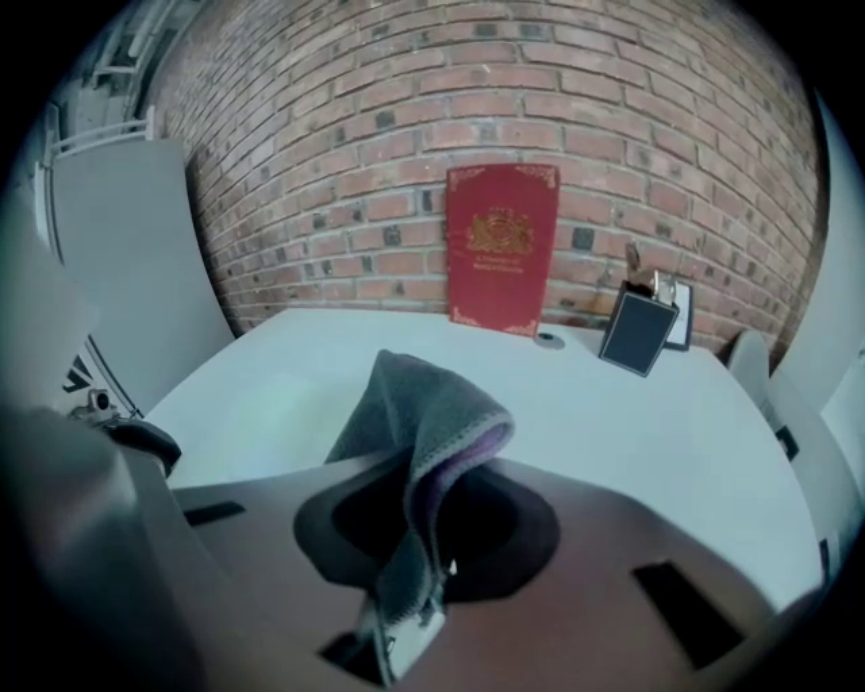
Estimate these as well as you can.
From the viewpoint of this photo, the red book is 27.5 cm away.
